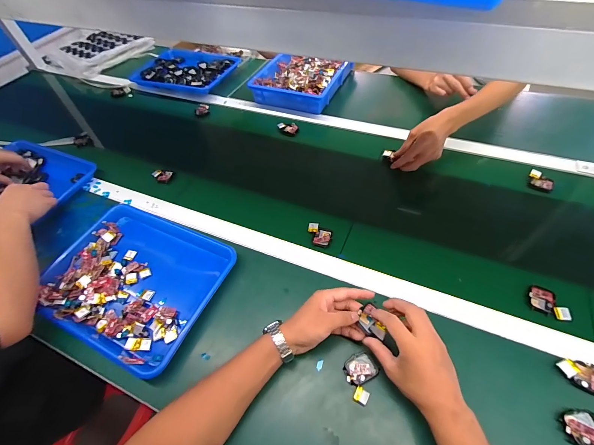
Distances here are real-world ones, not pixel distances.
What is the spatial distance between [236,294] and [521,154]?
2.342 feet

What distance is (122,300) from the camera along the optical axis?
20.71 inches

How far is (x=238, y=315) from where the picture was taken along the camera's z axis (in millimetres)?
500

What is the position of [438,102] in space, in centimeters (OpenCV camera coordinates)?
(39.4, -33.5, 81.1)

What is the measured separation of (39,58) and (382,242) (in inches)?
56.20

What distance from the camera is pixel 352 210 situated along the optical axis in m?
0.868

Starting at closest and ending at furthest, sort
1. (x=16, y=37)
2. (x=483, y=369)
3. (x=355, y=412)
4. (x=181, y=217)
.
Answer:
(x=355, y=412), (x=483, y=369), (x=181, y=217), (x=16, y=37)

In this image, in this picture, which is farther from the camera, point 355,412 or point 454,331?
point 454,331

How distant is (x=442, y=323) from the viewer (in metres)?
0.487

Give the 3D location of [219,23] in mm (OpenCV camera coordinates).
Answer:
(-83, -211, 308)

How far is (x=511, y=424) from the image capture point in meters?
0.411

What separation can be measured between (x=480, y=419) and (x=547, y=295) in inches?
8.87

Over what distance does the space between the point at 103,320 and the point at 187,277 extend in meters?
0.151

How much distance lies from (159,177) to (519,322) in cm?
79.0

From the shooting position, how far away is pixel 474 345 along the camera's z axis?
46.3 centimetres

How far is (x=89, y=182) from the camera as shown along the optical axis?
0.716 metres

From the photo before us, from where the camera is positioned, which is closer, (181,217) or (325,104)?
(181,217)

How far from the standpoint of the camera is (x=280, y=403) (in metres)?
0.421

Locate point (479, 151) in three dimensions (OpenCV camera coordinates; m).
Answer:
(0.418, -0.162, 0.667)

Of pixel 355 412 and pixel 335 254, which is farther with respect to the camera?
pixel 335 254

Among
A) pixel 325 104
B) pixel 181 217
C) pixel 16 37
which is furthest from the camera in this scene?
pixel 16 37

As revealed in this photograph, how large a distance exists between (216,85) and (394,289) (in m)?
0.801

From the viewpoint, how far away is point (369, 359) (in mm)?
437
